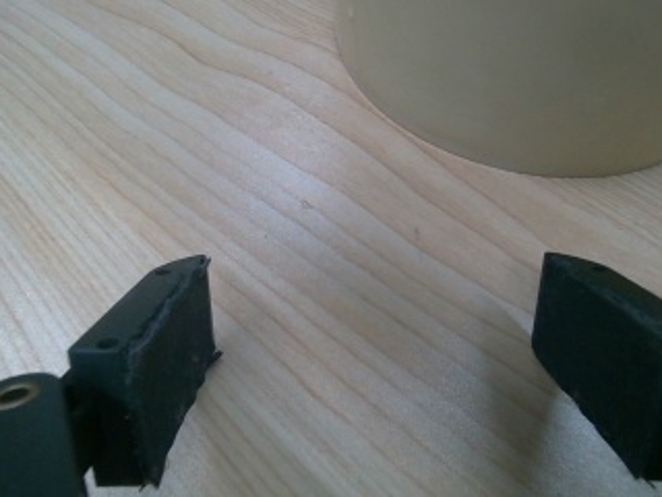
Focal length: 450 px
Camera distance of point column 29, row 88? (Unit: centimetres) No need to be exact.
roughly 15 centimetres

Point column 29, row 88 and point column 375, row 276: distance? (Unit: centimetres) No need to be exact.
roughly 13 centimetres

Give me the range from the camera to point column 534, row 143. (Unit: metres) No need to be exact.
roughly 0.12 metres

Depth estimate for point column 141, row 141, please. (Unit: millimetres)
roughly 134 millimetres

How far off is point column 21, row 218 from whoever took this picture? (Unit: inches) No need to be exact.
roughly 5 inches

